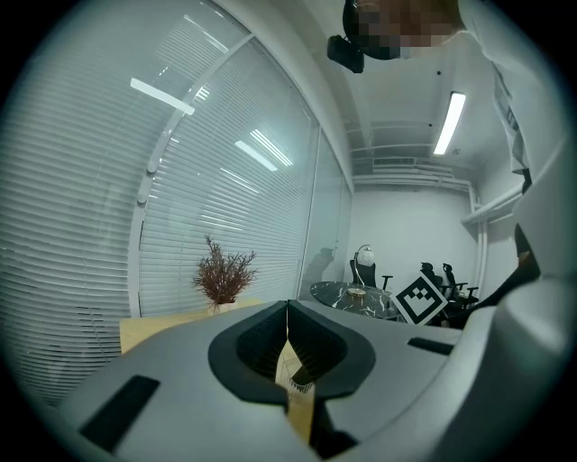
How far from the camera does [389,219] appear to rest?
2.526m

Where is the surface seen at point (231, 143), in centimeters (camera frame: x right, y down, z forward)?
(-25.8, -41.1, 53.7)

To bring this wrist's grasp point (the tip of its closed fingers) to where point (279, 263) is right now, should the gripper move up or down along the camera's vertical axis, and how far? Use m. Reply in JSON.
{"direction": "down", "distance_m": 0.165}

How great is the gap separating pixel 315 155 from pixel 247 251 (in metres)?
1.128

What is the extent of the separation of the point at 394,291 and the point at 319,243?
228.9 centimetres

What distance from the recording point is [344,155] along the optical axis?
84.04 inches

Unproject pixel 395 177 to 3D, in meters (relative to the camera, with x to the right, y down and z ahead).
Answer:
(2.170, -1.096, 2.200)

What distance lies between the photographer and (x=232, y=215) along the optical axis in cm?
59.2

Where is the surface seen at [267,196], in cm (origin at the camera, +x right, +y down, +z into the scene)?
(-11.5, -20.5, 76.4)

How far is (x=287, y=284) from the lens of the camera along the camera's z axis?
100.9 centimetres

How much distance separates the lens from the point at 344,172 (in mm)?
2139

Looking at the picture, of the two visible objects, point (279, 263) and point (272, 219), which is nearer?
point (272, 219)

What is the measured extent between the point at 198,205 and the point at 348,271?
303.3 centimetres

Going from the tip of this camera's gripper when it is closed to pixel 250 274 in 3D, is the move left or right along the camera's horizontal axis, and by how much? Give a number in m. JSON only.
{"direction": "left", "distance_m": 0.149}

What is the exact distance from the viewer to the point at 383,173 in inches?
92.29

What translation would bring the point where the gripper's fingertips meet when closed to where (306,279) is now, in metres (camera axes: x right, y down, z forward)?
(0.182, 0.403, 1.145)

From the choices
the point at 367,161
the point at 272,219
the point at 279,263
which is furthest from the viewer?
the point at 367,161

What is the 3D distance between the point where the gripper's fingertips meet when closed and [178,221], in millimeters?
499

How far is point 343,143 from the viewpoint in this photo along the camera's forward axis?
6.614ft

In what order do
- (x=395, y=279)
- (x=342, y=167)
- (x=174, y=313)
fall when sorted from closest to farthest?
1. (x=174, y=313)
2. (x=342, y=167)
3. (x=395, y=279)

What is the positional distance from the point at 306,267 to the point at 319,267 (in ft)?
1.093

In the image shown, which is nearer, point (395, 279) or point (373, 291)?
point (373, 291)

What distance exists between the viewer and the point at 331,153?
5.345 feet

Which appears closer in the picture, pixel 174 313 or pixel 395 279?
pixel 174 313

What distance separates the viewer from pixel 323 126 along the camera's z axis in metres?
1.313

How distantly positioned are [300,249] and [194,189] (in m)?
0.888

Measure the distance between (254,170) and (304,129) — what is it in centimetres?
77.3
